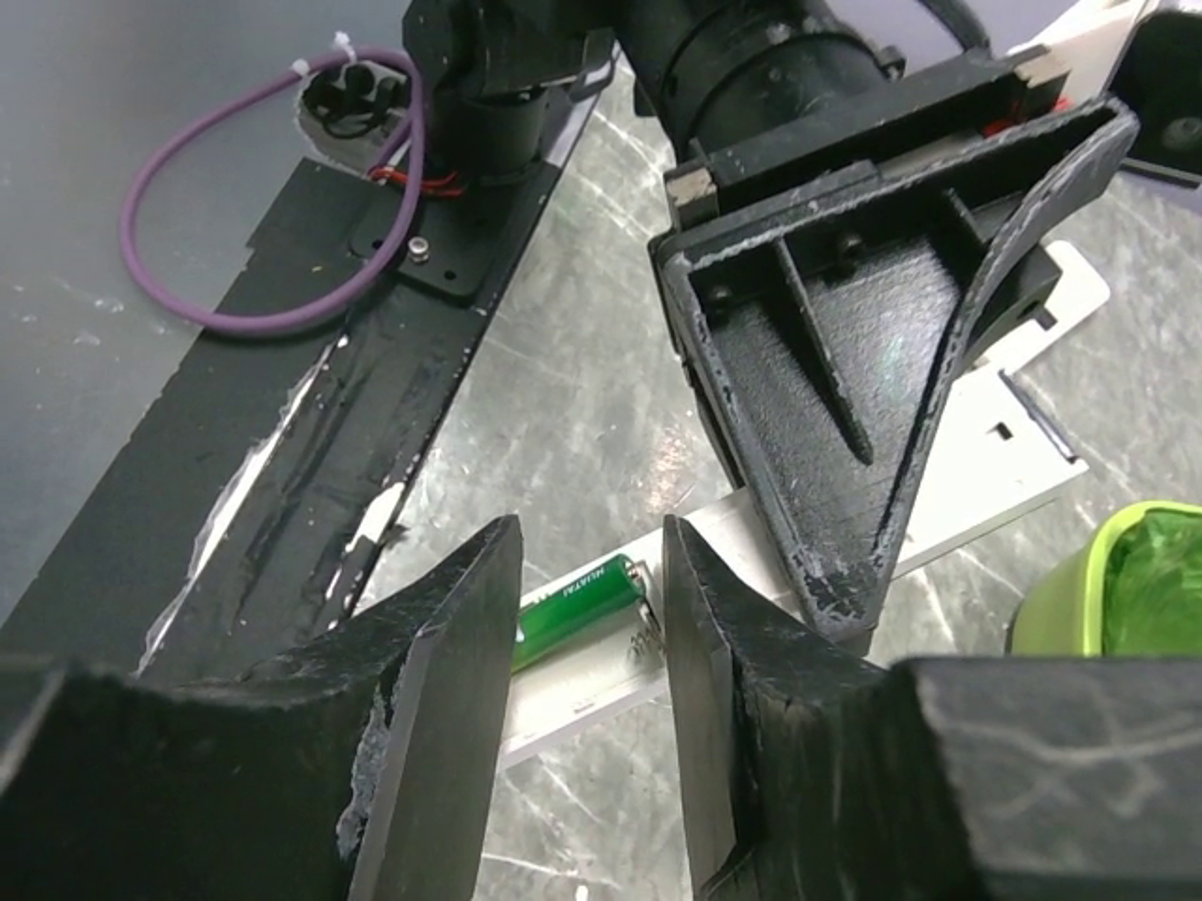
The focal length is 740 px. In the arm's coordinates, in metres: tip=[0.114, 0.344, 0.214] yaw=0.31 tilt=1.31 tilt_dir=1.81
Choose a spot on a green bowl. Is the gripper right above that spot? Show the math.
Green bowl: pixel (1058, 624)
Going straight down, the gripper lands at: (577, 553)
Offset right in the picture: about 0.257 m
Offset up in the picture: about 0.021 m (measured in the arm's xy plane; from this camera angle, the point appears below the landing spot)
Picture right, in the arm's axes = (cos(yaw), sin(yaw)) = (cos(0.31), sin(0.31)) = (0.952, 0.305)
Picture up, in the arm's axes = (-sin(yaw), cos(yaw)) = (-0.305, 0.952)
Move = offset right * picture right + offset up * picture up = 0.257 * (0.952, 0.305) + 0.021 * (-0.305, 0.952) = (0.238, 0.098) m
Goal = tip + move = (0.114, 0.344) + (0.238, 0.098) = (0.352, 0.442) m
Length of the move = sqrt(0.238^2 + 0.098^2) = 0.257 m
Lined up (within 0.02 m)? 0.257 >= 0.02, so no
